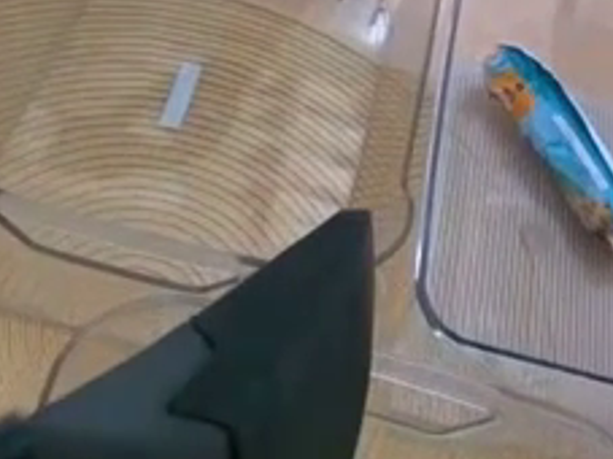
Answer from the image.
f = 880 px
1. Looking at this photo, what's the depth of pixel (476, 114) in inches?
about 17.5 inches
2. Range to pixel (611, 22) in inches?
about 19.8 inches
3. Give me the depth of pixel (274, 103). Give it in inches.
about 16.8 inches
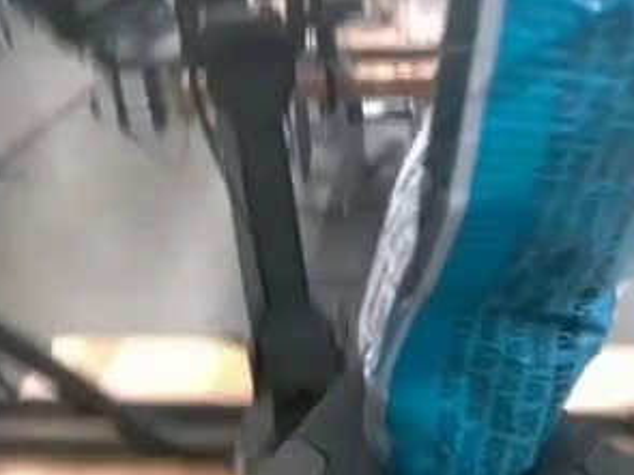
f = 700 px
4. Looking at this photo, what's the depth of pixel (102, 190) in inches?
about 135.5 inches
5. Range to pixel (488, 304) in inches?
about 2.5 inches
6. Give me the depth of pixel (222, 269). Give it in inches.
about 105.7 inches
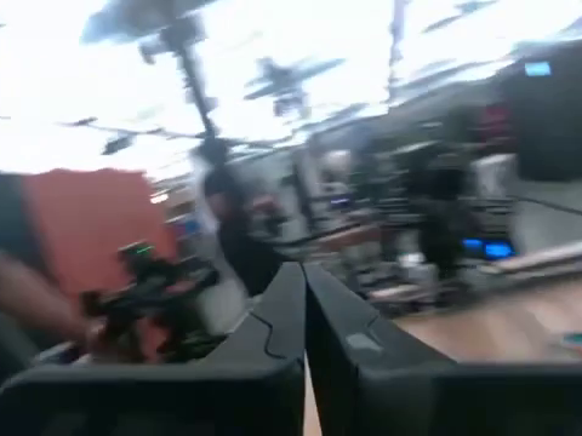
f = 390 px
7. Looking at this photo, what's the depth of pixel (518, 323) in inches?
about 23.4 inches
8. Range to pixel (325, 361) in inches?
about 3.3 inches
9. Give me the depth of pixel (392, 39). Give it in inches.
about 156.0 inches
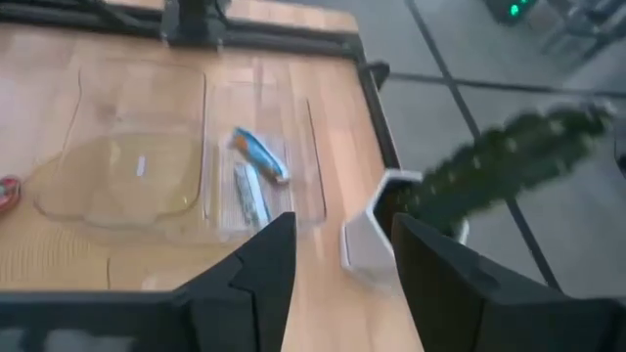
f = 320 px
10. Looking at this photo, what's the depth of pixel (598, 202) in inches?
about 78.2 inches
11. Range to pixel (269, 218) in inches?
about 19.3 inches
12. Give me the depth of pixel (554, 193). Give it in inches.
about 76.5 inches
